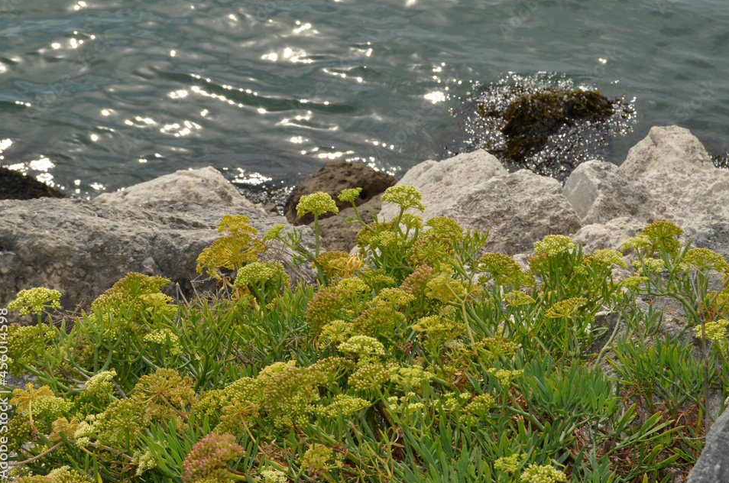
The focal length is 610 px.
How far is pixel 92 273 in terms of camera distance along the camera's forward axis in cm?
419

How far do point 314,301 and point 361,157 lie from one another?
26.8 feet

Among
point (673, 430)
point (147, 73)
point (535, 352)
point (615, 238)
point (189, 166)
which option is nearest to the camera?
point (673, 430)

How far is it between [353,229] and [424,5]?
9912 millimetres

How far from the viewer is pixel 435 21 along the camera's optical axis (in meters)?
13.6

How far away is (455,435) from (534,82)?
10.5m

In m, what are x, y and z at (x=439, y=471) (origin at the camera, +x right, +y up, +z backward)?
(0.23, -0.71, -1.89)

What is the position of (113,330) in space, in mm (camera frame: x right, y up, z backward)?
(-1022, -362, -2506)

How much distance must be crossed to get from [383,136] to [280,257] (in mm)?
8084

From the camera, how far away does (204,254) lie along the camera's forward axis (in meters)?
2.97

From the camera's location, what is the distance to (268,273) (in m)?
2.72

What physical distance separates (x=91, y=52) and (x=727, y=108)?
484 inches

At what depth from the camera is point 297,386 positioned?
2052 millimetres

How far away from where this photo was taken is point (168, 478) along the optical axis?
2044 mm

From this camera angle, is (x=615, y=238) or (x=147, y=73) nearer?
(x=615, y=238)

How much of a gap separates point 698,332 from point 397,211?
319 cm

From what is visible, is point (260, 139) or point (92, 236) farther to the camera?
point (260, 139)

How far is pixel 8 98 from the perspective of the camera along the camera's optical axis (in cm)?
1139

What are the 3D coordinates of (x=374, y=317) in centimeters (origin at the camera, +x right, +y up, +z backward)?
(4, -29, -236)

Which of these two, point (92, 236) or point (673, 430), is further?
point (92, 236)

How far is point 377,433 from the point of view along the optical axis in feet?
7.19

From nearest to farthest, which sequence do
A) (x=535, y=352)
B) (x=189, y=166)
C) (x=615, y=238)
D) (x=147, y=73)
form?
1. (x=535, y=352)
2. (x=615, y=238)
3. (x=189, y=166)
4. (x=147, y=73)

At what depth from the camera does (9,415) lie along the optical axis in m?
2.35
